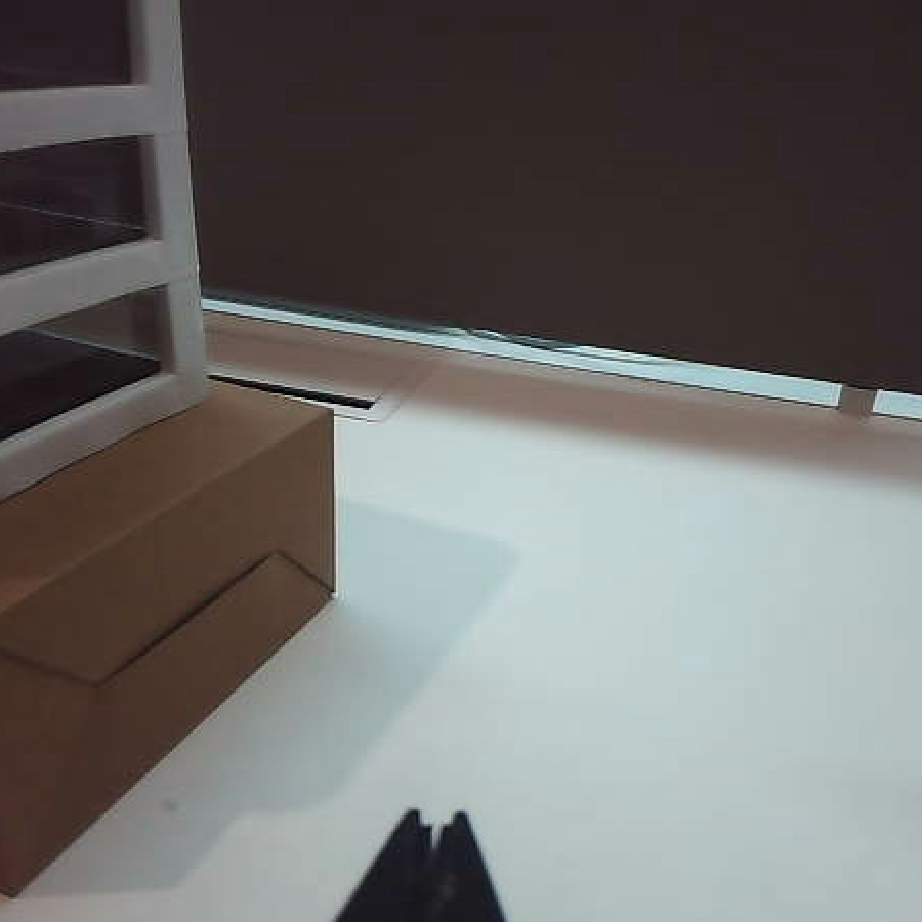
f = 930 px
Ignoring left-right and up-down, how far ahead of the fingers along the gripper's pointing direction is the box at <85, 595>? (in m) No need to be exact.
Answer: In the gripper's forward direction, the gap from the tips to the box measures 0.15m.
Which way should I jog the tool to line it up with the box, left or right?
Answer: In this image, the box sits on the gripper's left.
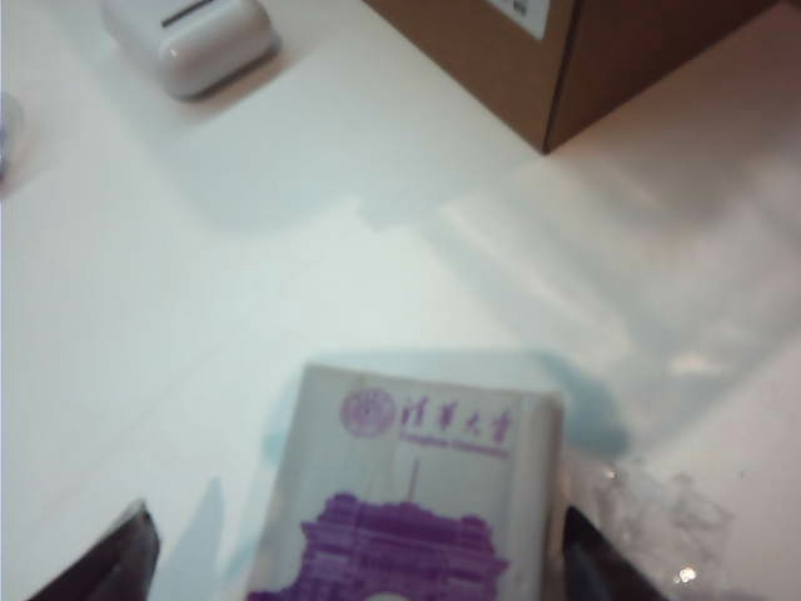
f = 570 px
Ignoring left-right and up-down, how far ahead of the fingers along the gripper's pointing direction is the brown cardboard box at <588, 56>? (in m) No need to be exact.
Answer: In the gripper's forward direction, the gap from the tips to the brown cardboard box at <588, 56> measures 0.10m.
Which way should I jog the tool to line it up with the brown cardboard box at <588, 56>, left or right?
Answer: In this image, the brown cardboard box at <588, 56> sits on the gripper's right.
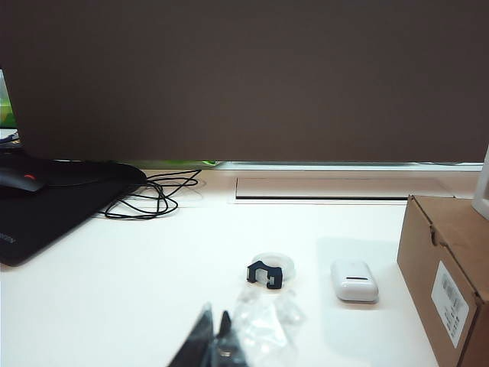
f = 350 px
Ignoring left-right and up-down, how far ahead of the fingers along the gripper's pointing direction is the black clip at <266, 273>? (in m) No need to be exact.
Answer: In the gripper's forward direction, the gap from the tips to the black clip at <266, 273> measures 0.22m.
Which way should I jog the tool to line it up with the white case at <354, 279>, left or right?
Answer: In this image, the white case at <354, 279> sits on the gripper's right.
